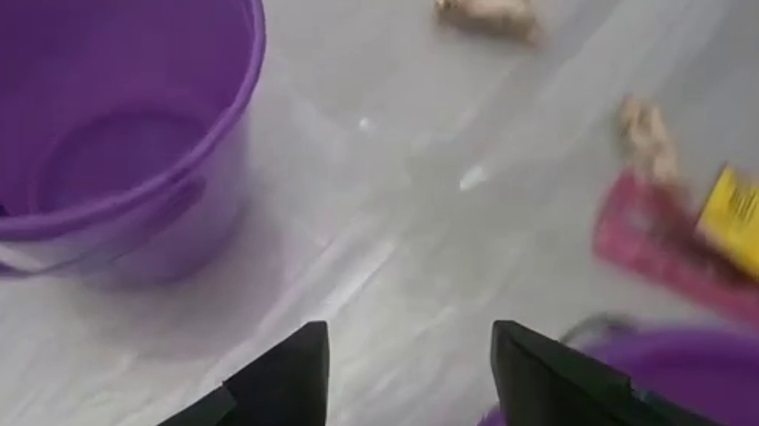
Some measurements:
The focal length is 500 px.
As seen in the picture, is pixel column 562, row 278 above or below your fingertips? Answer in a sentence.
Pixel column 562, row 278 appears above the fingertips in the picture.
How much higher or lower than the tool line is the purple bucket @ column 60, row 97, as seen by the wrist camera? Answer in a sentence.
Move 51 mm up.
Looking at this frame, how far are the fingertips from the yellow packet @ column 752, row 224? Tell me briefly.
Around 286 mm to the yellow packet @ column 752, row 224.
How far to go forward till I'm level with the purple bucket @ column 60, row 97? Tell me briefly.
About 163 mm along the axis.
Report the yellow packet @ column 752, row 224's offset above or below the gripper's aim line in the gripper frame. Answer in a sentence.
Move the gripper 21 mm down.
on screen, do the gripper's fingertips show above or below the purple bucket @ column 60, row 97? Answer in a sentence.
The gripper's fingertips appear below the purple bucket @ column 60, row 97 in the image.
